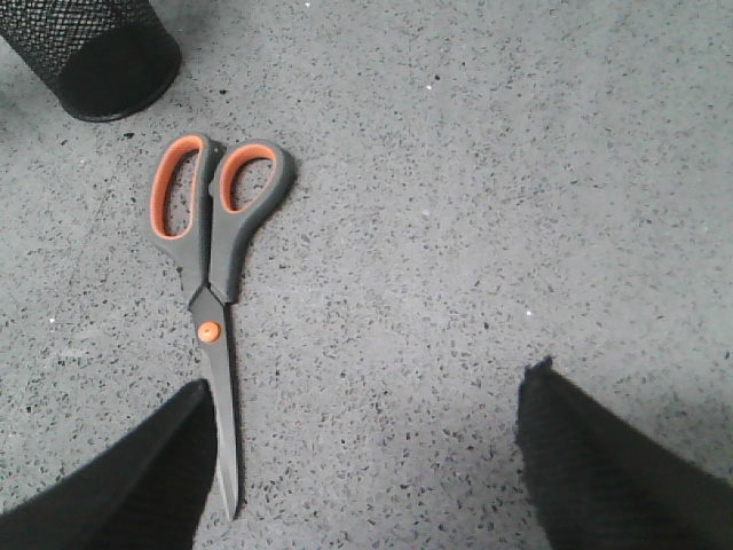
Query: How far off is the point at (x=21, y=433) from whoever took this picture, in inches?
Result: 10.3 inches
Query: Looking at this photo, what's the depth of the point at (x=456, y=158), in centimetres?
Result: 29.2 centimetres
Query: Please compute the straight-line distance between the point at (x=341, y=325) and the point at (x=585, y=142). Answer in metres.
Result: 0.153 metres
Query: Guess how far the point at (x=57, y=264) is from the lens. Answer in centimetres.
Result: 30.3 centimetres
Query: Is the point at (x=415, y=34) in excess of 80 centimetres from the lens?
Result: No
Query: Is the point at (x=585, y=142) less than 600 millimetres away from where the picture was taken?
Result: Yes
